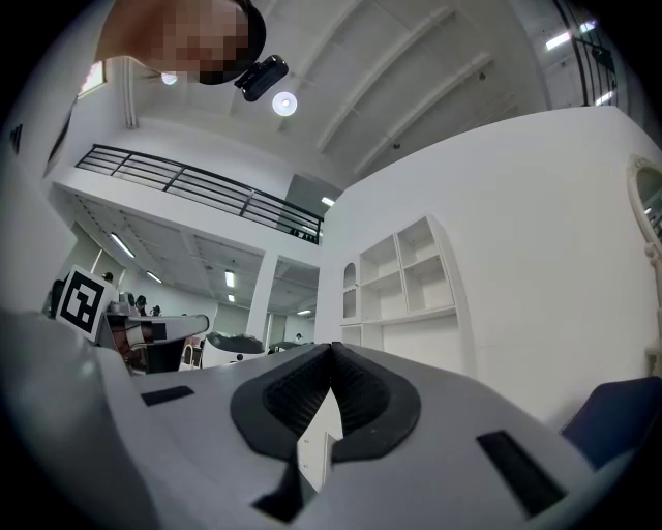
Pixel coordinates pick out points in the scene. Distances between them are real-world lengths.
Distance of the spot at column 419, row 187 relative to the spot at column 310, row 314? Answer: 608.9 centimetres
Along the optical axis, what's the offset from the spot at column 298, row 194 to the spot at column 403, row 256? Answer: -322.2 centimetres
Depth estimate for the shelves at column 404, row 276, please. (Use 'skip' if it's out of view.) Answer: 95.6 centimetres
